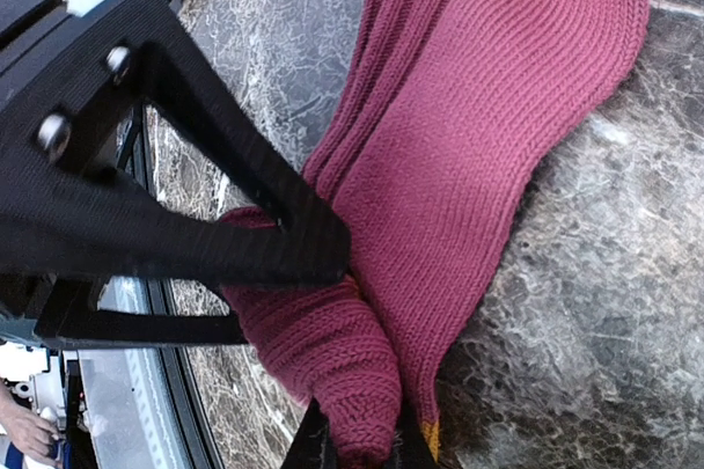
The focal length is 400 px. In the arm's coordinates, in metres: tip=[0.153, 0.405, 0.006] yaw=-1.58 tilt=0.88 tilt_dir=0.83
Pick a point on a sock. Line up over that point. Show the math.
Sock: pixel (500, 33)
Where the gripper would land: (382, 397)
Offset right in the picture ≈ 0.040 m
Offset up in the picture ≈ 0.087 m
Picture right, in the arm's axes = (cos(yaw), sin(yaw)) = (cos(-1.58), sin(-1.58)) = (-0.009, -1.000)
Picture up, in the arm's axes = (-sin(yaw), cos(yaw)) = (1.000, -0.009)
Move = offset right · picture right + offset up · picture up = 0.040 · (-0.009, -1.000) + 0.087 · (1.000, -0.009) = (0.087, -0.041) m
Target = tip + move = (0.153, 0.405) + (0.087, -0.041) = (0.240, 0.364) m
Length of the move = √(0.087² + (-0.041)²) = 0.096 m
Lined up already (within 0.02 m)? 0.096 ≥ 0.02, so no
